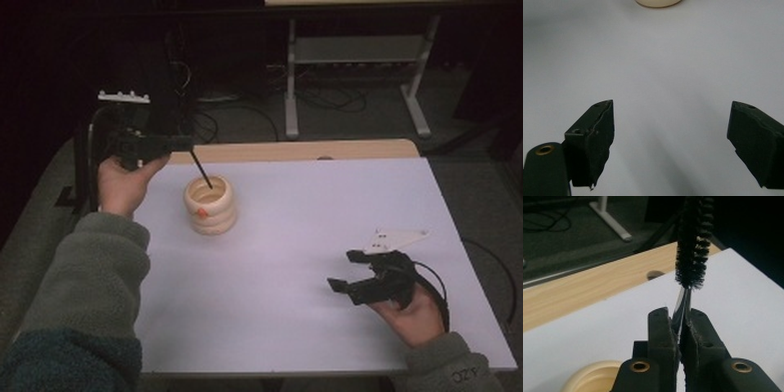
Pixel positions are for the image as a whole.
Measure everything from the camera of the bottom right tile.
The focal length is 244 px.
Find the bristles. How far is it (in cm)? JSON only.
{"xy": [693, 240], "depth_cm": 8.8}
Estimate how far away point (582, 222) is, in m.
1.67
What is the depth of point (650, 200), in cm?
155.2
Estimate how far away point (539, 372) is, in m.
0.32
